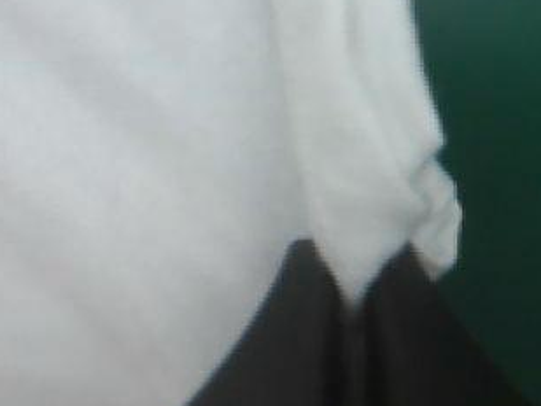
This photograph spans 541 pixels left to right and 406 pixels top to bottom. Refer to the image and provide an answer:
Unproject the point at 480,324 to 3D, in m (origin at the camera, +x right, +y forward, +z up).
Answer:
(0.033, 0.138, -0.019)

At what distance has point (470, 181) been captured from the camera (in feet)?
0.419

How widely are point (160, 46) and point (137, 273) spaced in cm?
3.5

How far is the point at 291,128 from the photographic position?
0.407ft

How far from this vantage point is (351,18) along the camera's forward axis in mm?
117

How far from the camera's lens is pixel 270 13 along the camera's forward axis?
4.69 inches

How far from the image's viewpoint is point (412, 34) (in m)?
0.118

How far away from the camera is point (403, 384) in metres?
0.083

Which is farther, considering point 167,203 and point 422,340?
point 167,203

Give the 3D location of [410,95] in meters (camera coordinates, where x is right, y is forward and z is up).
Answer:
(0.020, 0.121, 0.015)

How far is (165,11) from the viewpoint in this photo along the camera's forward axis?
0.120 meters

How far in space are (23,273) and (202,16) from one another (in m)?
0.047

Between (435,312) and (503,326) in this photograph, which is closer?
(435,312)

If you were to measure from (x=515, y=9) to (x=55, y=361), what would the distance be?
0.087 meters

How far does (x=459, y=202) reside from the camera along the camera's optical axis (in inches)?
5.07

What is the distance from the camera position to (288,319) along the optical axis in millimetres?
96

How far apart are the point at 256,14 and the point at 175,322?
0.049 meters

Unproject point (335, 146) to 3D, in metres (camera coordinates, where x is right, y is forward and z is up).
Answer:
(0.009, 0.121, 0.008)

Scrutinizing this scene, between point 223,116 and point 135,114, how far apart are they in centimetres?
1.3
